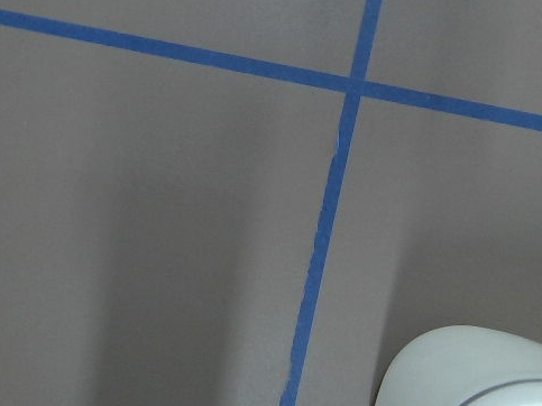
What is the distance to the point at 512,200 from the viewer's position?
0.33m

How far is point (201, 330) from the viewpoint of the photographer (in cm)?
34.4

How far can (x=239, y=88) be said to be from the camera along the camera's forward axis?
0.34m

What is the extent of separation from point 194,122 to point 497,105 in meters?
0.20

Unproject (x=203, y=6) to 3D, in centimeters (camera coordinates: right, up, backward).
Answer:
(-4.4, 12.9, -34.1)

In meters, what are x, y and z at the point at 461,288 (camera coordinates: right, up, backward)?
(0.124, -0.056, -0.335)

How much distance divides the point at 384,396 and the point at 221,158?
0.18 meters

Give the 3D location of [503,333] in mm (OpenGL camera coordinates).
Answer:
(144, -81, -320)

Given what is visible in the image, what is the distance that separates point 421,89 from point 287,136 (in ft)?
0.30

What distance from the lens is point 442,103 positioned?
0.33 meters

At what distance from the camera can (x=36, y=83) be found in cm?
34.7

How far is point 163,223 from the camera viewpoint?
344 millimetres

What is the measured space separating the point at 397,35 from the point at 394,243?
0.14 metres

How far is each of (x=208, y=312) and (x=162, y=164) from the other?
103 mm

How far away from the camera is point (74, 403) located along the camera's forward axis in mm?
348

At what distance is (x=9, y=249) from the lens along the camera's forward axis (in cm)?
34.9

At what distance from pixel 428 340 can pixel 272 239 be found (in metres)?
0.12

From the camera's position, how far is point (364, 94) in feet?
1.10
